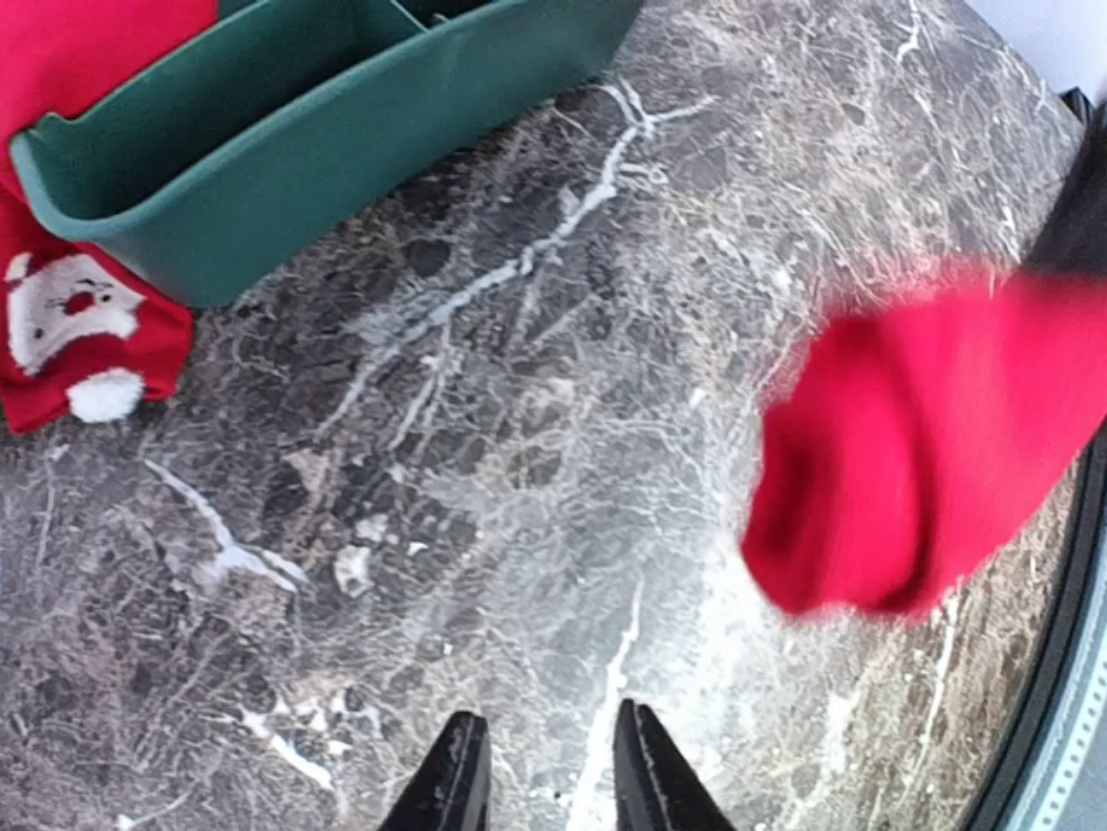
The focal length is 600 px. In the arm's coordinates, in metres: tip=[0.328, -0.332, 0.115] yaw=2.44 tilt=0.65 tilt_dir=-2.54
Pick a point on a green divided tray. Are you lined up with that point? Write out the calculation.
Green divided tray: pixel (301, 108)
Where the gripper would land, going straight down: (488, 636)
Error right in the picture ≈ -0.054 m
Error up in the picture ≈ 0.129 m
Picture right, in the arm's axes = (cos(yaw), sin(yaw)) = (cos(2.44), sin(2.44)) = (-0.764, 0.645)
Picture up, in the arm's axes = (-sin(yaw), cos(yaw)) = (-0.645, -0.764)
Move = error right · picture right + error up · picture up = -0.054 · (-0.764, 0.645) + 0.129 · (-0.645, -0.764) = (-0.042, -0.133) m
New position = tip + move = (0.328, -0.332) + (-0.042, -0.133) = (0.286, -0.465) m
Distance to move = √((-0.042)² + (-0.133)²) = 0.139 m
Lined up (within 0.02 m)? 0.139 ≥ 0.02, so no
